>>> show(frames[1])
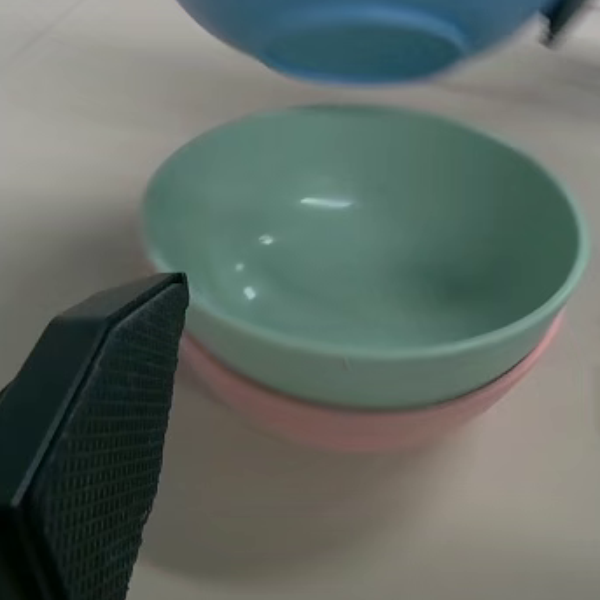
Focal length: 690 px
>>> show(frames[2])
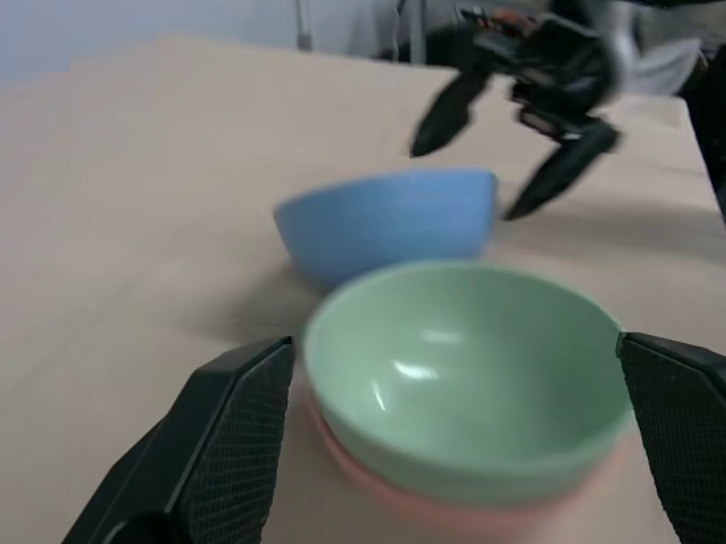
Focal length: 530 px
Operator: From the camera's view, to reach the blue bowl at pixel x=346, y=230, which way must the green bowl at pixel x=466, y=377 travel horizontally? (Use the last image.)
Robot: left
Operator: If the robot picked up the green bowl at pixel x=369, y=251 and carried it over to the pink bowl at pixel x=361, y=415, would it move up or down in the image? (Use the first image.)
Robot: down
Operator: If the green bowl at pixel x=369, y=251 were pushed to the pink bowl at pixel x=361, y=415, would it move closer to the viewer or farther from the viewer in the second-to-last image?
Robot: closer
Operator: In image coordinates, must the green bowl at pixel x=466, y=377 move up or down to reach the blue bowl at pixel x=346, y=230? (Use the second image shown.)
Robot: up
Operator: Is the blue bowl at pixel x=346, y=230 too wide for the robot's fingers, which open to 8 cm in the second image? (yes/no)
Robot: no
